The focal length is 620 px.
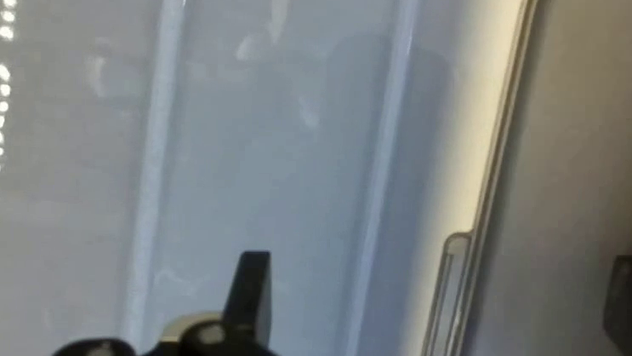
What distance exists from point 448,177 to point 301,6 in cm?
10.7

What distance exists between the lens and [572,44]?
0.159 m

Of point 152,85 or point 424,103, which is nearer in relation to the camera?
point 152,85

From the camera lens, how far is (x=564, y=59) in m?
0.160

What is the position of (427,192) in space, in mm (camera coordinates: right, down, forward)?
(55, 7, 305)

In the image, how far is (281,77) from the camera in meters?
0.285

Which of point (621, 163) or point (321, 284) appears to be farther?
point (321, 284)

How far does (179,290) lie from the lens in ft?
0.937

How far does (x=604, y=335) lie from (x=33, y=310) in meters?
0.230

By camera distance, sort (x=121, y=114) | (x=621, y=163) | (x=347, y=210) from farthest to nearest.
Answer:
(x=347, y=210)
(x=121, y=114)
(x=621, y=163)

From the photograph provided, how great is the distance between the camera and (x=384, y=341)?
30.9cm

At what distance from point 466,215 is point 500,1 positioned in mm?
104

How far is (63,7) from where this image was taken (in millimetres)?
264

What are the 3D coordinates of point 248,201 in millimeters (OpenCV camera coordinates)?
(-31, 11, 288)

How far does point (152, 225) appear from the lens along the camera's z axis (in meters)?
0.280

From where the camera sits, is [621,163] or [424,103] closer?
[621,163]

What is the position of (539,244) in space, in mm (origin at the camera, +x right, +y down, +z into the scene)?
(60, 18, 166)

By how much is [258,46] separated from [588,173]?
0.164 meters

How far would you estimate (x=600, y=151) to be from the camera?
161mm

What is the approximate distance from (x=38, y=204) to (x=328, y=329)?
14.4 cm

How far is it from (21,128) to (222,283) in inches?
4.31

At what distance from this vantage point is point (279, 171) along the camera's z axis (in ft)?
0.949

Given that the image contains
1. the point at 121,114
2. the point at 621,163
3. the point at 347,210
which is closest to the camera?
the point at 621,163
